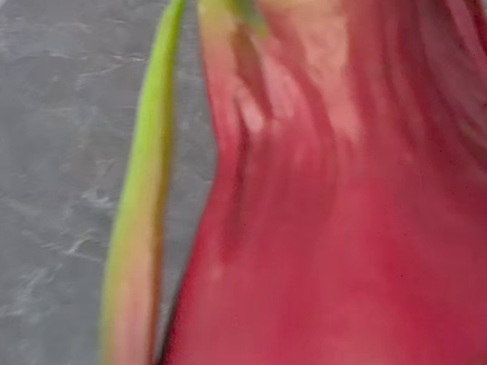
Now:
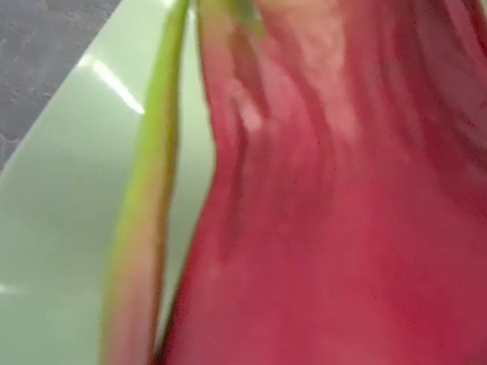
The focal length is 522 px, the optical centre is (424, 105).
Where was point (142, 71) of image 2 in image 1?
hidden
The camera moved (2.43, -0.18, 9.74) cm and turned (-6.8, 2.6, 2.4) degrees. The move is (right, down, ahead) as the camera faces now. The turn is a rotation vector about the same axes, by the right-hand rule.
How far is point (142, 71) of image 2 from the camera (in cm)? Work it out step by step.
Same point in image 1: hidden, so can't triangulate
Estimated depth ~ 13.1 cm
